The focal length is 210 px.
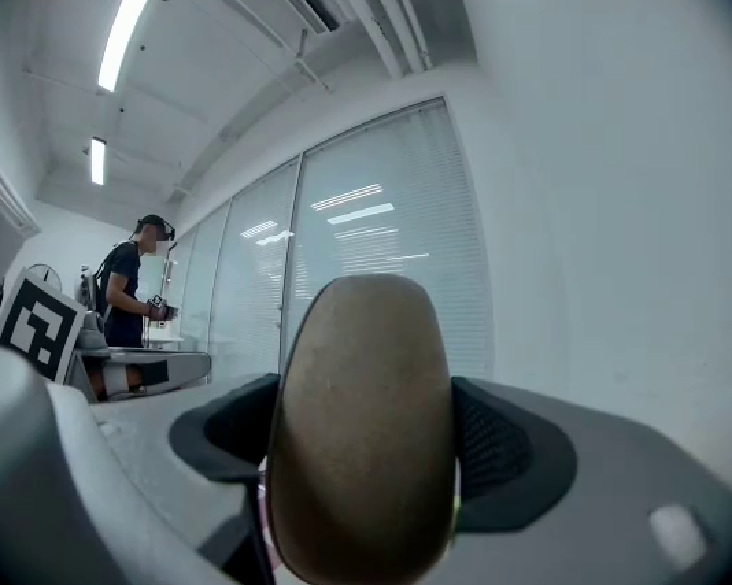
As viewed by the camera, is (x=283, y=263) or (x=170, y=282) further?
(x=170, y=282)

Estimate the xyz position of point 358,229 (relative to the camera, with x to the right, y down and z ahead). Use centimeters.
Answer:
(-3.9, -32.7, 104.0)

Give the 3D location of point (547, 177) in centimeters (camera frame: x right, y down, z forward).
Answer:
(73.7, -44.9, 60.3)

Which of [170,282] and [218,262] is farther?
[170,282]

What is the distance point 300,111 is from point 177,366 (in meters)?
2.33

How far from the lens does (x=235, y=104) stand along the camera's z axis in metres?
1.68

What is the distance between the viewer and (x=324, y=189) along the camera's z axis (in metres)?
1.22

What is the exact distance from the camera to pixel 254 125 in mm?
2028

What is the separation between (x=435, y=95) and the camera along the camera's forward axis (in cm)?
89.2

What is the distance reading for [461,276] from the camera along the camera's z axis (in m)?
0.77

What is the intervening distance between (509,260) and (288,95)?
2.75 metres

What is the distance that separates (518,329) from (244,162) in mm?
2794

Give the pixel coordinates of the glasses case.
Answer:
[359,433]

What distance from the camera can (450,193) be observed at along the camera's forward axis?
829 millimetres

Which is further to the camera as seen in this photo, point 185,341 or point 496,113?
point 185,341

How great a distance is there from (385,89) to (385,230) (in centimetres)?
114.3

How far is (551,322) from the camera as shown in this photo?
22.55 inches

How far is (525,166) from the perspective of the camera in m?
0.65
